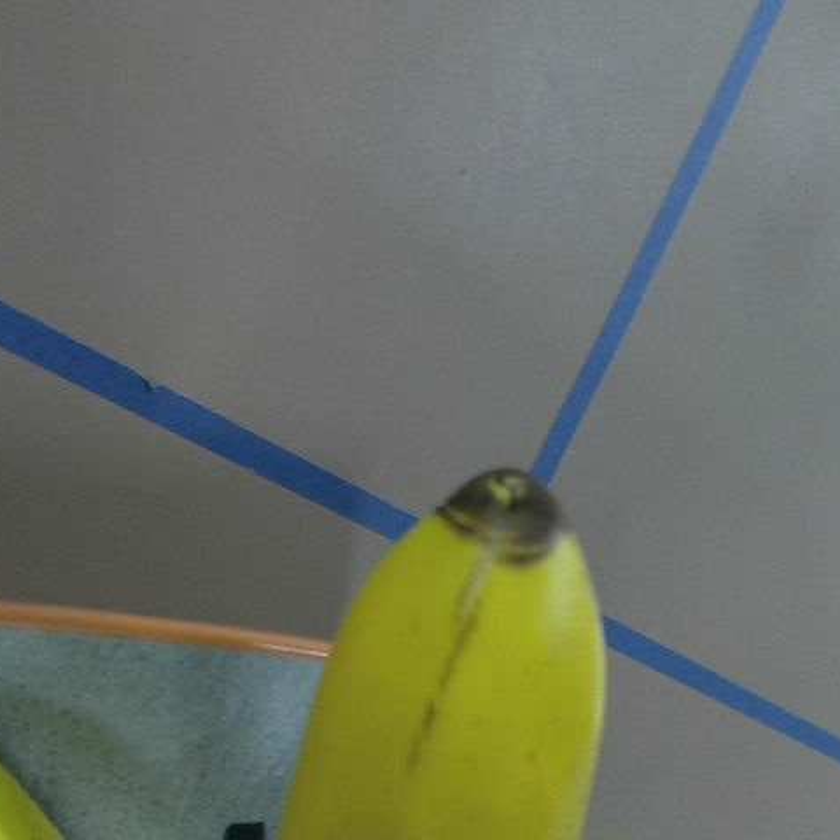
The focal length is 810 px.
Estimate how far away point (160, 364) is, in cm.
21.9
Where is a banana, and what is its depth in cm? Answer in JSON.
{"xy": [457, 718], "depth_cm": 11.8}
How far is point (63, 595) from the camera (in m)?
0.217
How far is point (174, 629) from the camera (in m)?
0.168
